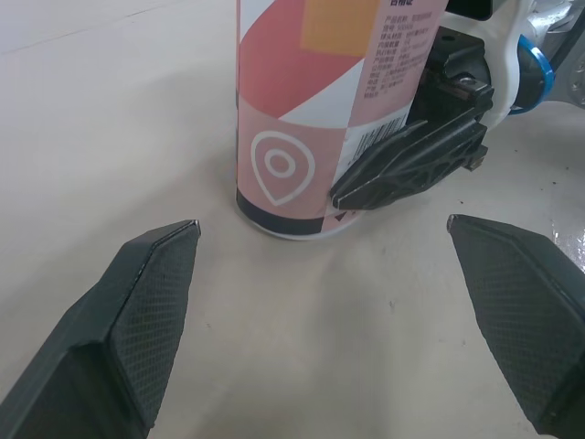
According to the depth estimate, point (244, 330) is 0.13 metres from the camera.
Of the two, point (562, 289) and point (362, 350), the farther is point (362, 350).
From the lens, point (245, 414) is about 0.11 metres away.
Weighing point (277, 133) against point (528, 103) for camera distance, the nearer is point (277, 133).
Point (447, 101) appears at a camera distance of 0.15 metres.
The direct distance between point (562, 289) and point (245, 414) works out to 0.09 metres.
